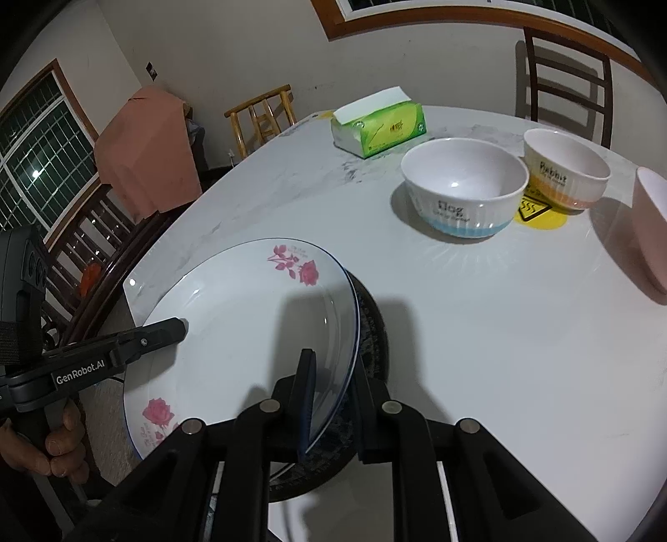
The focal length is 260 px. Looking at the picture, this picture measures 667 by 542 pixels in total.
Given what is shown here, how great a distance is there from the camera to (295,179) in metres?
0.38

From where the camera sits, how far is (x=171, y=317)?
167 millimetres

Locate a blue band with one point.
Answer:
[464, 226]

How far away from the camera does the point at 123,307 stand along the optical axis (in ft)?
4.92

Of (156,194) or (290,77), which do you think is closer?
(290,77)

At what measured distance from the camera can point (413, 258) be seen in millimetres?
213

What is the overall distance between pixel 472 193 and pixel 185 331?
0.30 m

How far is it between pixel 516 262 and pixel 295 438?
21.1 centimetres

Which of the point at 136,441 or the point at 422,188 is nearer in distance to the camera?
the point at 136,441

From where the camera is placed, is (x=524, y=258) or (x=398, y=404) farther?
(x=524, y=258)

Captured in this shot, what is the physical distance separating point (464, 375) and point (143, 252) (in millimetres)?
2225

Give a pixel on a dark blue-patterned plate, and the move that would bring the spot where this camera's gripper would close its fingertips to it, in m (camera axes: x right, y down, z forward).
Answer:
(370,329), offset (0.024, -0.012, 0.024)

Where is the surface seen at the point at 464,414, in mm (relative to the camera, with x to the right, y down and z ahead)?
(84, 78, 129)

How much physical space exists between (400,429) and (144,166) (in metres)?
2.19

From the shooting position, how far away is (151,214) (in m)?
1.72

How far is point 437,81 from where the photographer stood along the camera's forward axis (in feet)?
2.38

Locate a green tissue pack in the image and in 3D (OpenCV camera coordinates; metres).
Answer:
(379, 123), at (0.073, -0.241, 0.312)

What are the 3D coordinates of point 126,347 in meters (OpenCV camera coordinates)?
(-0.120, 0.035, 0.113)

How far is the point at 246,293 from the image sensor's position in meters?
0.18

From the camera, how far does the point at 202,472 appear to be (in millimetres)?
51
